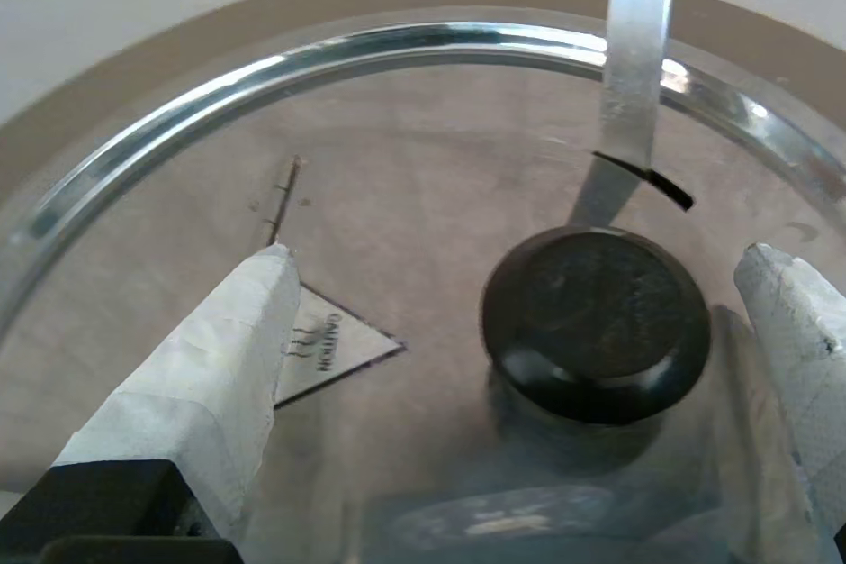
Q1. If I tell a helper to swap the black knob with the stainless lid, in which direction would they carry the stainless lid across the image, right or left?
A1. right

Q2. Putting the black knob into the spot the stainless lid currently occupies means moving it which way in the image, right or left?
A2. left

